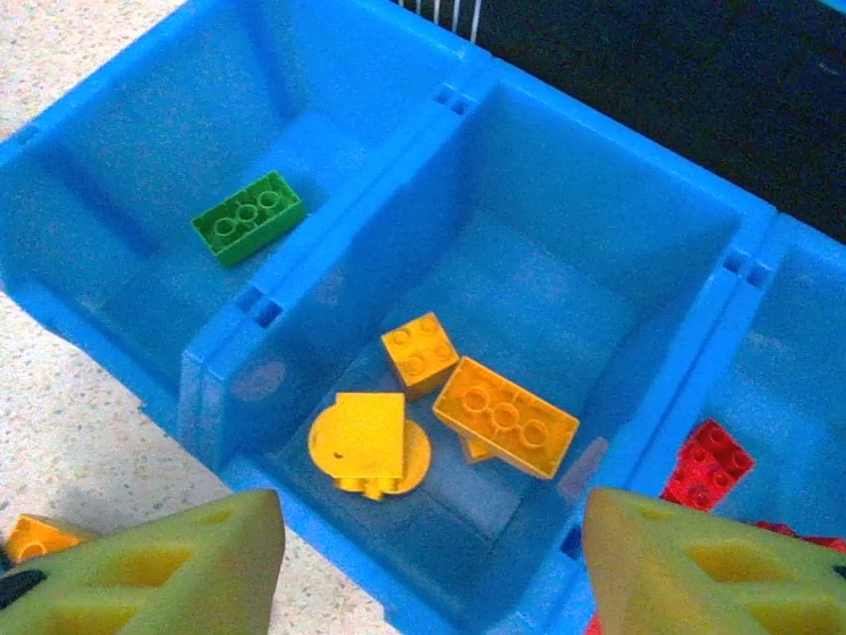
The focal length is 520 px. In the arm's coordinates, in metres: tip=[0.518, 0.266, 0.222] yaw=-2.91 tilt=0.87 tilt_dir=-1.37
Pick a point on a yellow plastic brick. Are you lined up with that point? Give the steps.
Yellow plastic brick: pixel (480, 404)
Going straight down, the gripper lands at: (418, 535)
Error right in the picture ≈ 0.029 m
Error up in the picture ≈ 0.059 m
Picture right, in the arm's axes = (cos(yaw), sin(yaw)) = (cos(-2.91), sin(-2.91)) = (-0.973, -0.230)
Picture up, in the arm's axes = (-sin(yaw), cos(yaw)) = (0.230, -0.973)
Move = error right * picture right + error up * picture up = 0.029 * (-0.973, -0.230) + 0.059 * (0.230, -0.973) = (-0.015, -0.064) m
Target = tip + move = (0.518, 0.266) + (-0.015, -0.064) = (0.503, 0.202) m
Distance to move = sqrt((-0.015)^2 + (-0.064)^2) = 0.066 m
Lined up (within 0.02 m)? 0.066 >= 0.02, so no
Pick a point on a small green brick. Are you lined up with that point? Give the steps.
Small green brick: pixel (266, 211)
Going straight down, the gripper lands at: (418, 535)
Error right in the picture ≈ -0.098 m
Error up in the picture ≈ 0.192 m
Picture right, in the arm's axes = (cos(yaw), sin(yaw)) = (cos(-2.91), sin(-2.91)) = (-0.973, -0.230)
Picture up, in the arm's axes = (-sin(yaw), cos(yaw)) = (0.230, -0.973)
Move = error right * picture right + error up * picture up = -0.098 * (-0.973, -0.230) + 0.192 * (0.230, -0.973) = (0.140, -0.164) m
Target = tip + move = (0.518, 0.266) + (0.140, -0.164) = (0.658, 0.102) m
Distance to move = sqrt(0.140^2 + (-0.164)^2) = 0.216 m
Lined up (within 0.02 m)? 0.216 >= 0.02, so no
